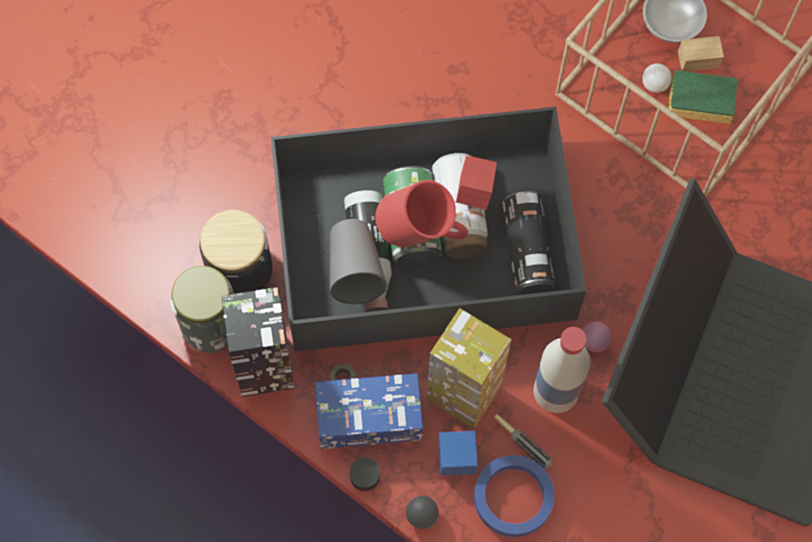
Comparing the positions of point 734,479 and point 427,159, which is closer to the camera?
point 734,479

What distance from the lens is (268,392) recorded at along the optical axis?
7.555ft

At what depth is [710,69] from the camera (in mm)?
2468

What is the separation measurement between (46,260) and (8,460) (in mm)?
361

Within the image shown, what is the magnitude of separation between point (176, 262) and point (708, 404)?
734 mm

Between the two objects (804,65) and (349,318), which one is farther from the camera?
(804,65)

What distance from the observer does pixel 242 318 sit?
6.973 ft

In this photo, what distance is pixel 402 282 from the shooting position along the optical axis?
2355mm

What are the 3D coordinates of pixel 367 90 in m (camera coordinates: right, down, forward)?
(-0.054, -0.253, 2.453)

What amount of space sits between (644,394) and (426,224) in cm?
36.4

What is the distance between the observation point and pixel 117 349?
3.023 metres

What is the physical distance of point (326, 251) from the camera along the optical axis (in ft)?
7.771

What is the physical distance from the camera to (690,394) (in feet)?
7.536

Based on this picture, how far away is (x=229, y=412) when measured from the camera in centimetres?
298.7

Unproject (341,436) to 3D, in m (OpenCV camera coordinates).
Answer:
(-0.082, 0.211, 2.228)

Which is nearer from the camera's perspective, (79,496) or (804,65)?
(804,65)

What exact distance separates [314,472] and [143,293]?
27.82 inches

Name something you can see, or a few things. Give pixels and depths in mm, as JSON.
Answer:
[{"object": "laptop", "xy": [721, 368], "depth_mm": 2308}, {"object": "cup", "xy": [354, 263], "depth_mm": 2232}]
